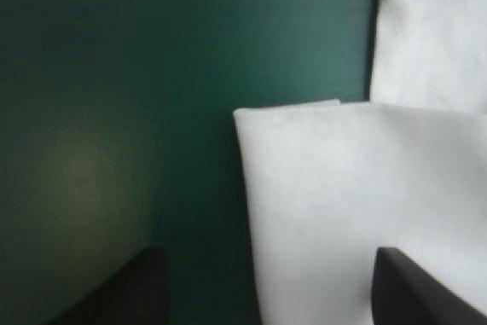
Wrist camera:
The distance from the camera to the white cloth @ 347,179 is 14.0 centimeters.
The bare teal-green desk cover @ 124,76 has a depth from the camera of 13.9 centimeters.
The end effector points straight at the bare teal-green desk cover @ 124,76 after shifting 4.9 centimeters to the left and 5.0 centimeters up.
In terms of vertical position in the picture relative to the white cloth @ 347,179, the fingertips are further down.
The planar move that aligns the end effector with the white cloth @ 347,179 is 2.5 centimeters to the right and 1.9 centimeters up.
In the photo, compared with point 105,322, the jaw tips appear higher.
